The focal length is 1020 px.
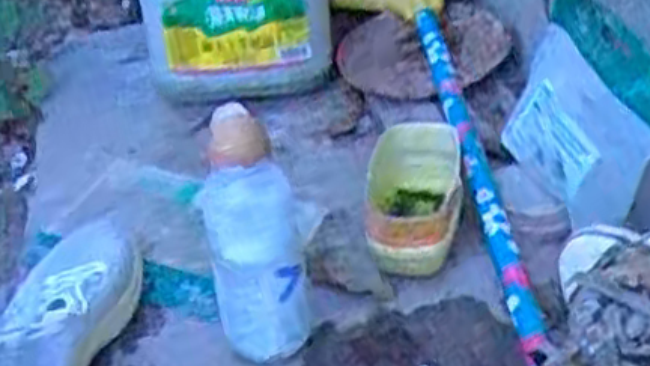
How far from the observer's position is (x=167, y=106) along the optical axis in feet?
3.645

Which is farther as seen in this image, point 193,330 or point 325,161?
point 325,161

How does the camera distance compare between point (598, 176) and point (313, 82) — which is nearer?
point (598, 176)

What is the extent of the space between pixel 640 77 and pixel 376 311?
0.281 meters

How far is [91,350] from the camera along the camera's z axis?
769 millimetres

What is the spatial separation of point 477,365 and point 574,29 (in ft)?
1.009

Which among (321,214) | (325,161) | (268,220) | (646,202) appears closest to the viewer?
(268,220)

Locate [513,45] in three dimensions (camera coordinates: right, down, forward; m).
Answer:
(0.204, -0.148, 1.089)

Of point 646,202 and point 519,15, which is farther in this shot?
point 519,15

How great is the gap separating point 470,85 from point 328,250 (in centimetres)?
25.9

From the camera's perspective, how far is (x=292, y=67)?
1061 millimetres

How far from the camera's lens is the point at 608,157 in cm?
81.2

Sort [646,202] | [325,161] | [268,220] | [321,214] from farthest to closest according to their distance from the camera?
[325,161] → [321,214] → [646,202] → [268,220]

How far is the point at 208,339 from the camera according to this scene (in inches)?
32.35

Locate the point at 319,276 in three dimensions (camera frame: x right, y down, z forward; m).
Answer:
(-0.004, 0.077, 0.849)

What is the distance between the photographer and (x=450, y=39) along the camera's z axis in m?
1.146

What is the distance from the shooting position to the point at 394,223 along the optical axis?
2.789 ft

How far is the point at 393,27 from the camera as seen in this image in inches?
43.52

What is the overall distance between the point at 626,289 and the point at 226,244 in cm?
27.8

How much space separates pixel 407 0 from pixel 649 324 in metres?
0.620

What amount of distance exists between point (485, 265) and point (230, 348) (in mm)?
215

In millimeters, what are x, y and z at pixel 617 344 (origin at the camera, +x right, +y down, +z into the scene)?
(171, 94, 593)

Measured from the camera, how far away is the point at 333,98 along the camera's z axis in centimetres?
108.9
